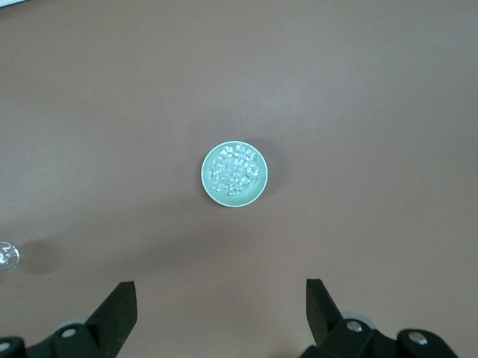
To line the gripper up with the bowl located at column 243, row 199, it needs to move 0.020 metres right.
Only counting the approach direction, the bowl is forward of the fingertip plane by 0.443 metres.
